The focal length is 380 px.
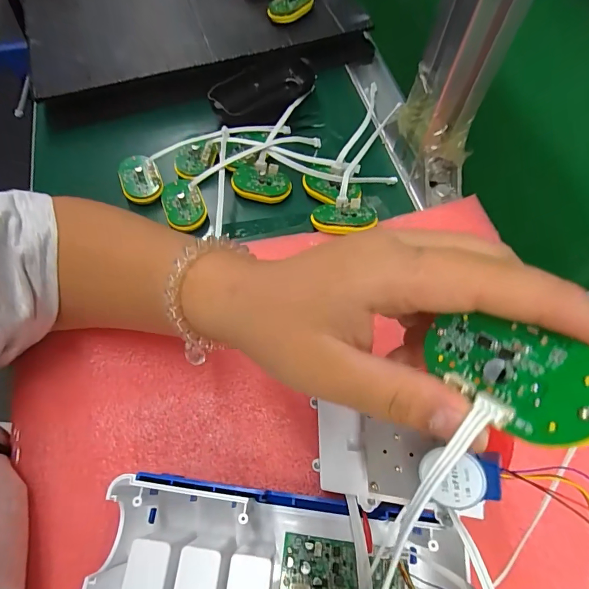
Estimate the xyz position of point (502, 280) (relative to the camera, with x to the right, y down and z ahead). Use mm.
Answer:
(55, -3, 107)

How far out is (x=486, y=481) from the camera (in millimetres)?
141

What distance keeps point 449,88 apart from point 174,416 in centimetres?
31.0

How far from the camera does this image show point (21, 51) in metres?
0.742

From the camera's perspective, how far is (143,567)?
0.534ft

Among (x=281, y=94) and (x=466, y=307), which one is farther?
(x=281, y=94)

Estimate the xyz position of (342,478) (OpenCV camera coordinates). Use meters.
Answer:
(0.026, 0.102, 0.202)

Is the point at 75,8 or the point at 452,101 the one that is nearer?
the point at 452,101

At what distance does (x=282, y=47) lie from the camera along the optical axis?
0.426 m

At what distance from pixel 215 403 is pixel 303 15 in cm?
41.5

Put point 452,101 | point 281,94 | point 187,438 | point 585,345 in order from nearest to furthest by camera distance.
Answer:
1. point 585,345
2. point 187,438
3. point 452,101
4. point 281,94

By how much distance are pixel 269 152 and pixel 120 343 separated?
21.2cm

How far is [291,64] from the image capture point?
43.1 centimetres

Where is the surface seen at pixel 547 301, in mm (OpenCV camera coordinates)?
(66, 3, 106)

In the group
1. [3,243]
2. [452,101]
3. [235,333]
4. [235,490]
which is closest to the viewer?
[235,333]

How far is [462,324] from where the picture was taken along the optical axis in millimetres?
130

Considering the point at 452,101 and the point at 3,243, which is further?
the point at 452,101

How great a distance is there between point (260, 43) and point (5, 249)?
0.331 meters

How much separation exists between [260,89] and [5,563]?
446 mm

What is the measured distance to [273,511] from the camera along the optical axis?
8.71 inches

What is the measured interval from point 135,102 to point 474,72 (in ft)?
1.049

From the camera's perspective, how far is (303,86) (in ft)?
1.375

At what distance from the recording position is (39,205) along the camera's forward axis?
24.0cm
